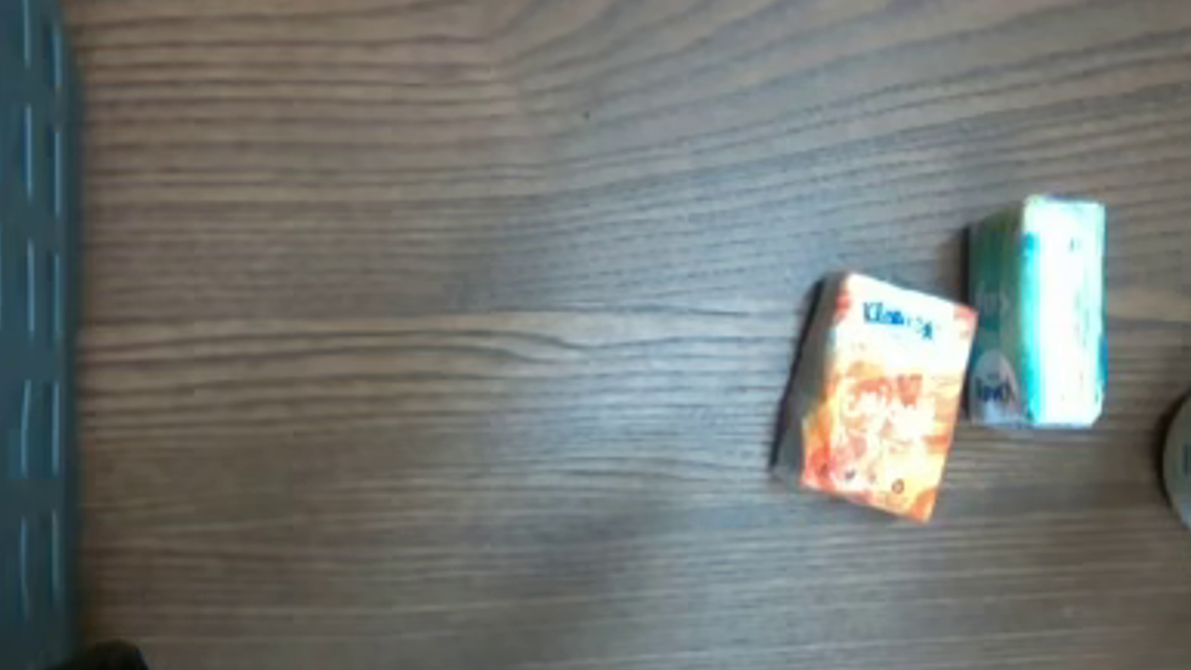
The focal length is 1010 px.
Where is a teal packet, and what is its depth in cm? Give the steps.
Position in the image: (1041, 239)
Opposite edges: (1035, 425), (1040, 196)
Apparent size = √((1040 - 1035)² + (425 - 196)²) = 229 px
Real size ≈ 7.4 cm
Distance from the camera = focal length × real size / apparent size = 1010 × 7.4 / 229 = 32.6 cm
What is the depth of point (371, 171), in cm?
34.3
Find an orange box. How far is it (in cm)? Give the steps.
Position in the image: (883, 362)
Opposite edges: (847, 497), (907, 292)
Apparent size = √((907 - 847)² + (497 - 292)²) = 214 px
Real size ≈ 7.2 cm
Distance from the camera = focal length × real size / apparent size = 1010 × 7.2 / 214 = 34.0 cm
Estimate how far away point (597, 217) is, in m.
0.353
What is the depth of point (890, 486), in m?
0.333
